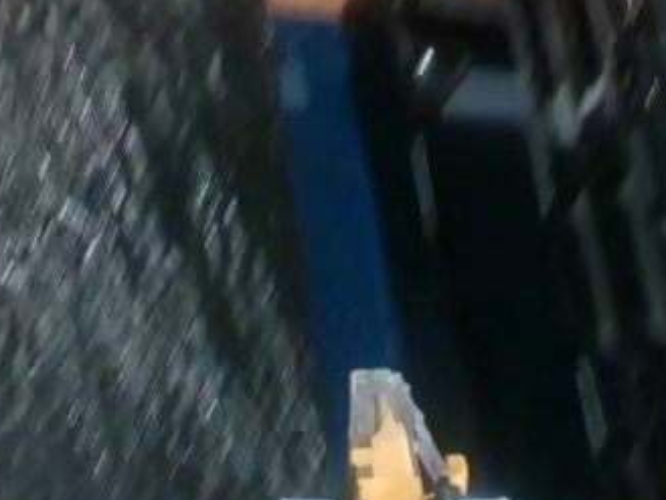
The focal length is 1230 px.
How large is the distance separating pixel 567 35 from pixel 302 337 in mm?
182

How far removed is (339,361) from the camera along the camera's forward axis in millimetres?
578

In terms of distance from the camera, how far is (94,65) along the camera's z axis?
545 mm

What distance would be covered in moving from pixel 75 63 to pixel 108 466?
172 mm

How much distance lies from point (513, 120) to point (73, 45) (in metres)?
0.213

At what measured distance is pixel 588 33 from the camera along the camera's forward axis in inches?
20.36

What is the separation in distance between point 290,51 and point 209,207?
0.314 feet

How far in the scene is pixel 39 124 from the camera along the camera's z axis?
1.730ft

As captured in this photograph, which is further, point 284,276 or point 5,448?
point 284,276

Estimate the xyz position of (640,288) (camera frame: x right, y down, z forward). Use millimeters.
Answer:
(126, 16, 498)

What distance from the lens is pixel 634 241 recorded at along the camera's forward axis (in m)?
0.500

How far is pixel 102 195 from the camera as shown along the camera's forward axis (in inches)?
21.10

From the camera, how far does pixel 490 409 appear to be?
0.605 m

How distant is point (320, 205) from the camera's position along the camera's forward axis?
23.30 inches

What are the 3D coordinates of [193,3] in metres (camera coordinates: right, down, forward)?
(-0.064, -0.114, 0.576)

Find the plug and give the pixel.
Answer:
(391, 472)
